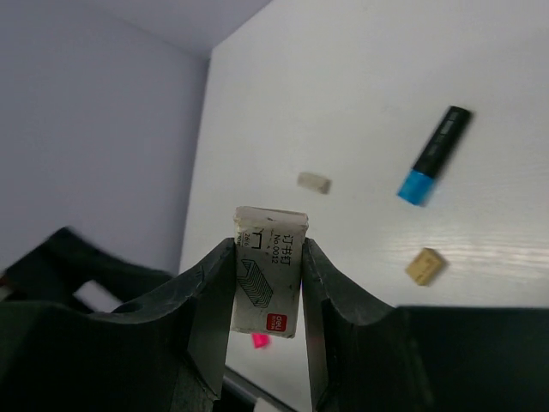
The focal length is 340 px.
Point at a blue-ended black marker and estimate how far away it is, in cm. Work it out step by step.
Position in the image: (430, 163)
Edge pixels: (408, 201), (461, 108)
Apparent size = √((461 − 408)² + (201 − 108)²) = 107 px
Real size ≈ 10.3 cm
Depth = focal length × real size ÷ apparent size = 340 × 10.3 ÷ 107 = 32.7 cm
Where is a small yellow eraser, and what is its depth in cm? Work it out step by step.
Position in the image: (427, 263)
Edge pixels: (412, 278), (437, 253)
Apparent size = √((437 − 412)² + (278 − 253)²) = 35 px
Real size ≈ 3.5 cm
Depth = focal length × real size ÷ apparent size = 340 × 3.5 ÷ 35 = 34.0 cm
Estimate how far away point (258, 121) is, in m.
0.630
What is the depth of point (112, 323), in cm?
4.4
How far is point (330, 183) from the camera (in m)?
0.460
